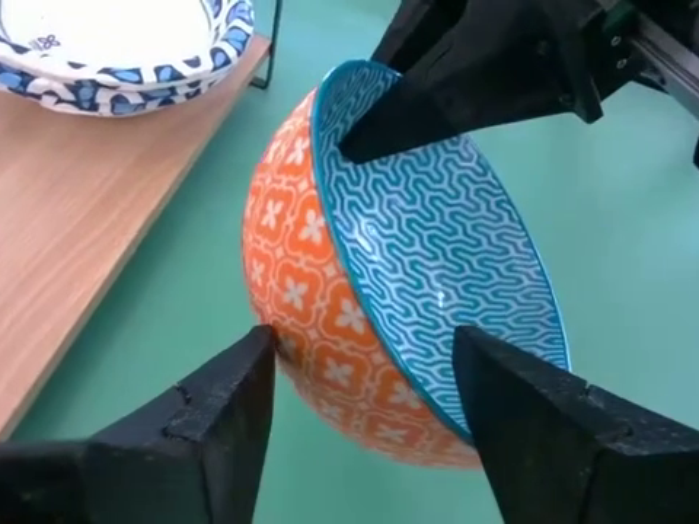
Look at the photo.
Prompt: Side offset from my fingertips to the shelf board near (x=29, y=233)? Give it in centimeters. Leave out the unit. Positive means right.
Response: -17.8

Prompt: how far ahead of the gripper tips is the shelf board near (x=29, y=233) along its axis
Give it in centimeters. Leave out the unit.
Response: 16.0

